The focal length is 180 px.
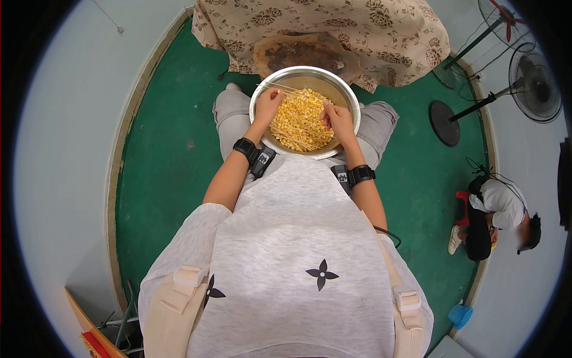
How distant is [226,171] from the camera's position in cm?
35.5

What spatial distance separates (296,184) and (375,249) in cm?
19.7

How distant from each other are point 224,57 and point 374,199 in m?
1.393

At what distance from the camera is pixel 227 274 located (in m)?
0.150

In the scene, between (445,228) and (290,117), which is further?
(445,228)

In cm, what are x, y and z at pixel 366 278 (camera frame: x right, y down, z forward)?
(7.9, 10.4, 17.3)

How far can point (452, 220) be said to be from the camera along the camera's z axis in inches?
42.28

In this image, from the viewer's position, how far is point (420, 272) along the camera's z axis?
105.8cm

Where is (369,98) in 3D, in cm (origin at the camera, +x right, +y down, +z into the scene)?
(51.1, -58.4, 108.7)

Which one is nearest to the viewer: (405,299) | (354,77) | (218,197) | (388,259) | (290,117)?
(405,299)

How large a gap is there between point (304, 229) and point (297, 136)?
35.3 cm

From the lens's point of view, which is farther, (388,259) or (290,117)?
(290,117)

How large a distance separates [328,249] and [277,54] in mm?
823

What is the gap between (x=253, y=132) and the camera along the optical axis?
40.9 cm

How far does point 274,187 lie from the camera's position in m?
0.337

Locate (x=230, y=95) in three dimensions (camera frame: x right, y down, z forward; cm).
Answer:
(-22.1, -30.1, 54.8)

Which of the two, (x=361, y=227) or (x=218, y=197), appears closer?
(x=361, y=227)

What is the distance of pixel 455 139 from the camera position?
3.561ft

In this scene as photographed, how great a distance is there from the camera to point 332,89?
506 mm

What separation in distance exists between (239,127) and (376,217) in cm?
41.3

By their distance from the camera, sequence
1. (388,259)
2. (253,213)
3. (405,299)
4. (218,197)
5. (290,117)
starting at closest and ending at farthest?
(405,299) < (388,259) < (253,213) < (218,197) < (290,117)

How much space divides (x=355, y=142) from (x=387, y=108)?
27.6 centimetres

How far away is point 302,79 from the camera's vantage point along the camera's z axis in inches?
20.50
